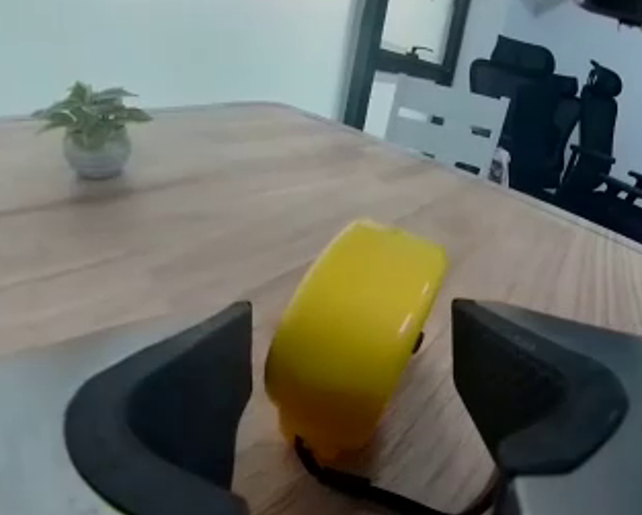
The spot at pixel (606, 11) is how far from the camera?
11.9 cm
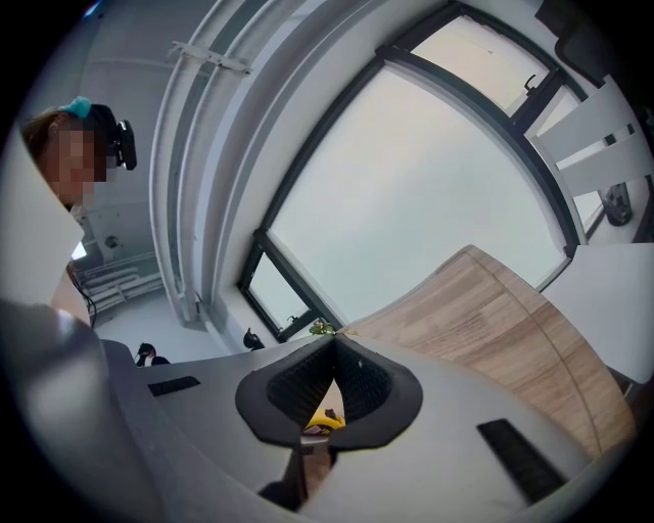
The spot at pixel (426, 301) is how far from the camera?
40.3 cm
